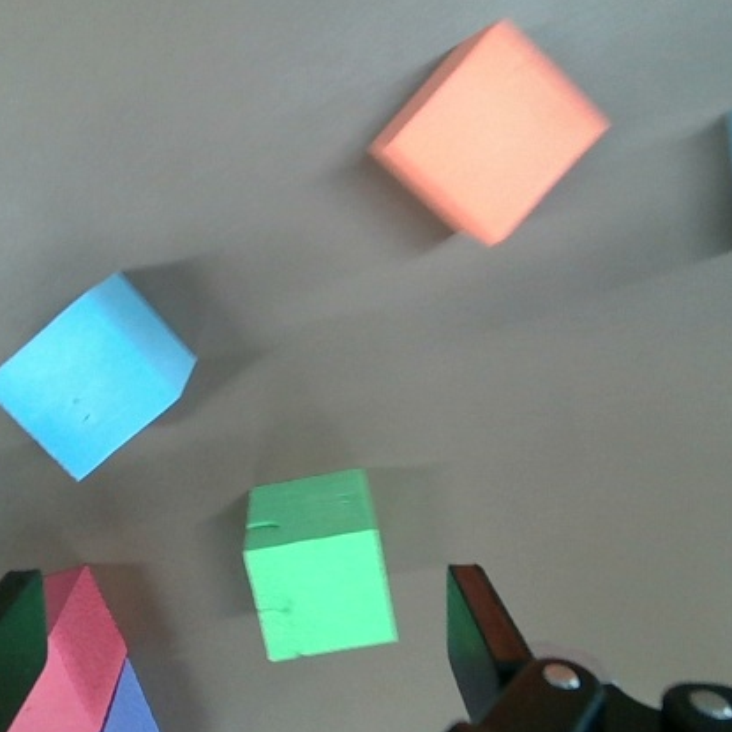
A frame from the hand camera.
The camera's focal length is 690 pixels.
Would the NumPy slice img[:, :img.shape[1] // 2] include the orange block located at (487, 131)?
no
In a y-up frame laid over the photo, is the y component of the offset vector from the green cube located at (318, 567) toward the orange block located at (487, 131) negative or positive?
positive
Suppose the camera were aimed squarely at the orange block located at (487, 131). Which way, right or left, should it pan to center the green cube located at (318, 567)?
left
